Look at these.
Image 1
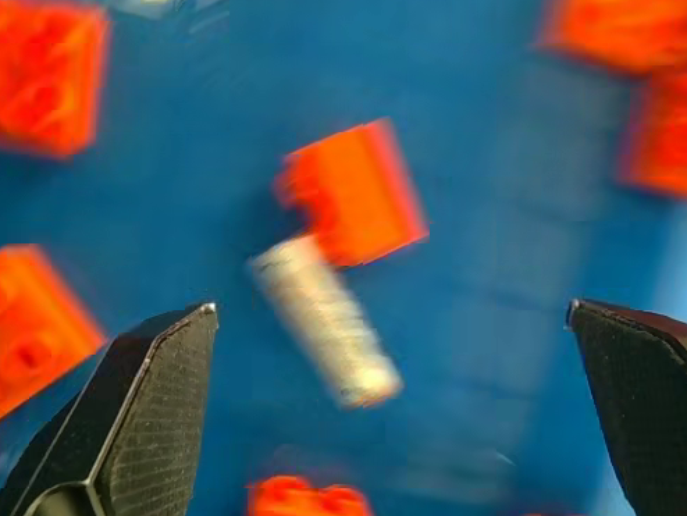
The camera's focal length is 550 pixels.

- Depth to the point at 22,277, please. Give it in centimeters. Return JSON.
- {"value_cm": 11.5}
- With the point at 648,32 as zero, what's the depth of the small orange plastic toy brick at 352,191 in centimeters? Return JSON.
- {"value_cm": -2.4}
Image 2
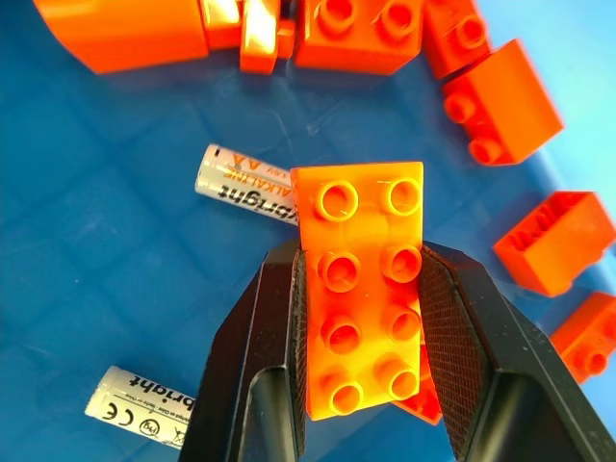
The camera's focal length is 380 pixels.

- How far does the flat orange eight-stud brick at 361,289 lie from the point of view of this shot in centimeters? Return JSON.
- {"value_cm": 9.4}
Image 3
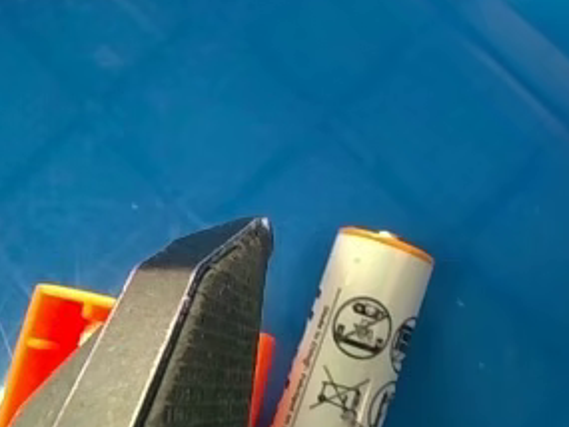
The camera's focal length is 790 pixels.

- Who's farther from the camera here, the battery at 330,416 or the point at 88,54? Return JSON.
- {"value": "point at 88,54"}
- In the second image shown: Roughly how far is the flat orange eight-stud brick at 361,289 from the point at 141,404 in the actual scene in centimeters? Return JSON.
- {"value_cm": 6.7}
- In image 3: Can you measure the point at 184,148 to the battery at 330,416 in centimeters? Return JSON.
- {"value_cm": 4.8}
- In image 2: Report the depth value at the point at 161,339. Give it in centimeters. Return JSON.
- {"value_cm": 10.9}
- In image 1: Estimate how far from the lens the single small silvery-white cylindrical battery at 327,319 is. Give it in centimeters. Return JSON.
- {"value_cm": 13.3}
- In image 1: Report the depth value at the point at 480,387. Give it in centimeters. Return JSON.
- {"value_cm": 15.8}
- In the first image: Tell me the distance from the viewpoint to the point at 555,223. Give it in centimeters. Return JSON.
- {"value_cm": 16.1}
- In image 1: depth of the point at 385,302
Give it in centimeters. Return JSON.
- {"value_cm": 14.8}
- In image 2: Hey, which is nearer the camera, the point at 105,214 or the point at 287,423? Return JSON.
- {"value": "point at 287,423"}
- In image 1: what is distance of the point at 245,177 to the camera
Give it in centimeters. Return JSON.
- {"value_cm": 13.8}
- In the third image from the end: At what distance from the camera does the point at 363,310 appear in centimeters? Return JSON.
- {"value_cm": 14.6}
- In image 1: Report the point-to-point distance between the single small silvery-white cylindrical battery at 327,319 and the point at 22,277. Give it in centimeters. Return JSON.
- {"value_cm": 6.9}
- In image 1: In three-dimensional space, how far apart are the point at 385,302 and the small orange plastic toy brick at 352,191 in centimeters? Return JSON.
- {"value_cm": 3.3}
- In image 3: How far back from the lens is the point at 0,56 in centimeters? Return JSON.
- {"value_cm": 13.2}
